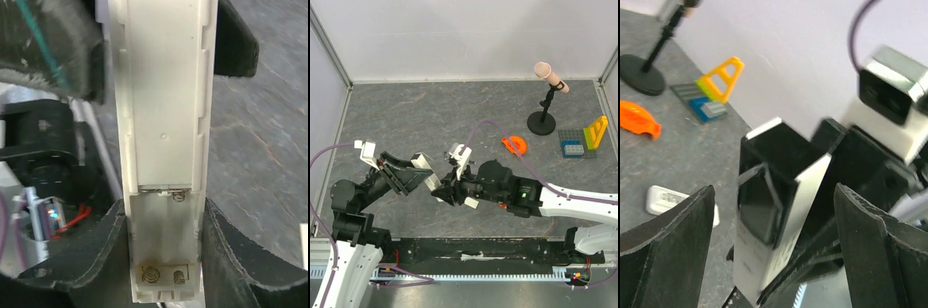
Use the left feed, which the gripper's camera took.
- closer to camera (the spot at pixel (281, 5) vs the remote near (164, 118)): The remote near (164, 118)
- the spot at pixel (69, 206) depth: 43.0 cm
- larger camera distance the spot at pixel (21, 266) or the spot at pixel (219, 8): The spot at pixel (21, 266)
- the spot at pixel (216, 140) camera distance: 42.9 cm
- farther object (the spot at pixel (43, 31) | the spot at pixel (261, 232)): The spot at pixel (261, 232)
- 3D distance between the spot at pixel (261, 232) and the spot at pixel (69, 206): 23.2 cm
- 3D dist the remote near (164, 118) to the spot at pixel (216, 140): 33.0 cm
